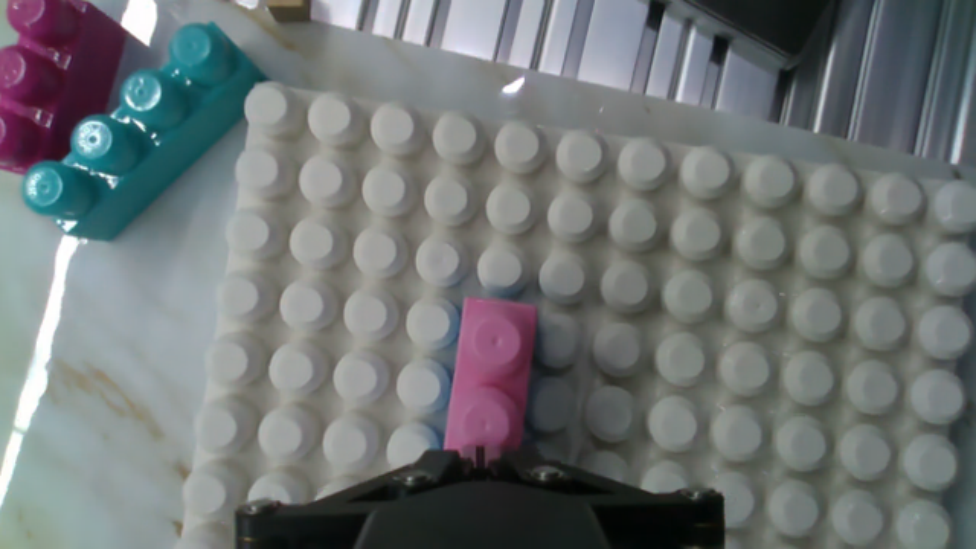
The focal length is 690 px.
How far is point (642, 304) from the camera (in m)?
0.34
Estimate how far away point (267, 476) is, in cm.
33.8
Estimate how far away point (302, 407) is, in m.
0.34
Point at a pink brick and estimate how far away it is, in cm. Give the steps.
Pixel: (496, 371)
Edge pixels: (454, 376), (528, 386)
Size in pixels = √((528 - 454)² + (386 - 376)²) = 75 px
True size ≈ 3.1 cm
Depth = focal length × true size / size in pixels = 690 × 3.1 / 75 = 28.5 cm
